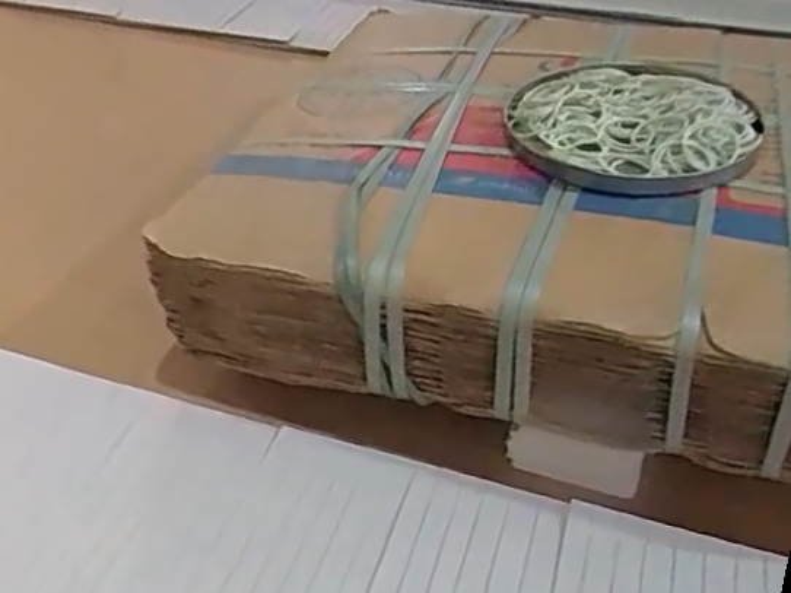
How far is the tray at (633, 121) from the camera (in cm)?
57.8
